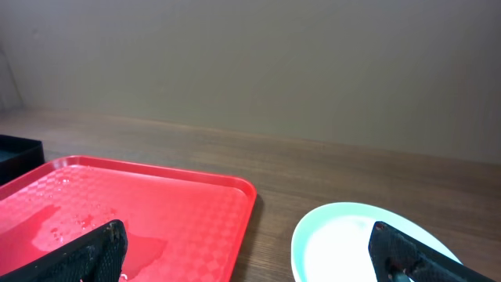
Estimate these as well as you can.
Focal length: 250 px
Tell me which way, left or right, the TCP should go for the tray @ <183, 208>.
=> Left
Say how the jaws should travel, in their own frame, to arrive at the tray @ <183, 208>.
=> 3.9 inches left, then 7.1 inches down, then 9.1 inches forward
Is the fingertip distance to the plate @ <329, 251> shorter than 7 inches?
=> No
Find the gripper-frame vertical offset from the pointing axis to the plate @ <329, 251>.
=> 7.2 inches down
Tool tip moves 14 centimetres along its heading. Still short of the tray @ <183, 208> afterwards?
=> Yes
